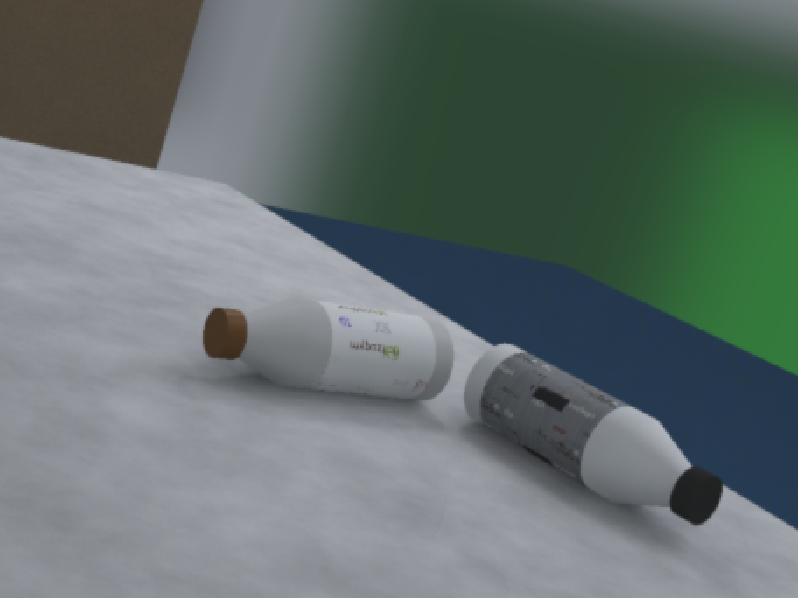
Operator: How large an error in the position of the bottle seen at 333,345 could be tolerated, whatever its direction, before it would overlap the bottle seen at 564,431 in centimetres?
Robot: 1.1
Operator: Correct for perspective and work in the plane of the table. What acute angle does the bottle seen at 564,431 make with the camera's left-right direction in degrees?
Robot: 47
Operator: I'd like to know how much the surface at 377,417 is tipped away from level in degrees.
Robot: 0
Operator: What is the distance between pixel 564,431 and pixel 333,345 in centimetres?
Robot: 14.5
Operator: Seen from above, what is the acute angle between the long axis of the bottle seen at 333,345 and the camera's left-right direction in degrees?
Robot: 35
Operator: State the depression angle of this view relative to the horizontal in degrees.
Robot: 11
